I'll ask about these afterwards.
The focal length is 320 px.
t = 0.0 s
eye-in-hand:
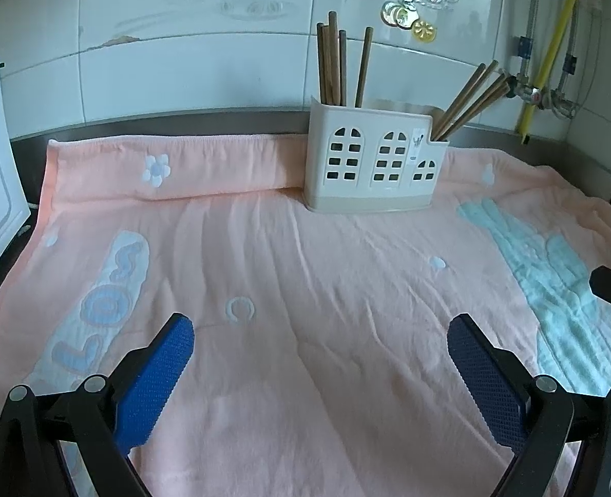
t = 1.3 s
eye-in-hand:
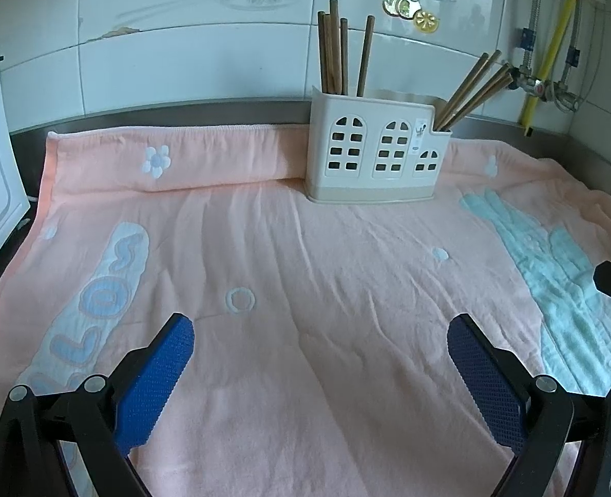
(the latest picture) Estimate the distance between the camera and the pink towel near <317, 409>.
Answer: 20.1 centimetres
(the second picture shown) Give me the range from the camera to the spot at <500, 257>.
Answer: 34.6 centimetres
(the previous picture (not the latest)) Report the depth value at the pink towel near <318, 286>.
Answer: 30.9 centimetres
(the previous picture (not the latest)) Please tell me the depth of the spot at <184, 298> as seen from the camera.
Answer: 28.0 centimetres
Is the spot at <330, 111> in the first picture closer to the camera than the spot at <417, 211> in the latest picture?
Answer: Yes
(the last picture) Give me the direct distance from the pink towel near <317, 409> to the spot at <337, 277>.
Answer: 13.6 centimetres
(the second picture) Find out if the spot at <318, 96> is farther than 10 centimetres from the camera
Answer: Yes
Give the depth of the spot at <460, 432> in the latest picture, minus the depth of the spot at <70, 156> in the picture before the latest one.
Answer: -14.1 centimetres
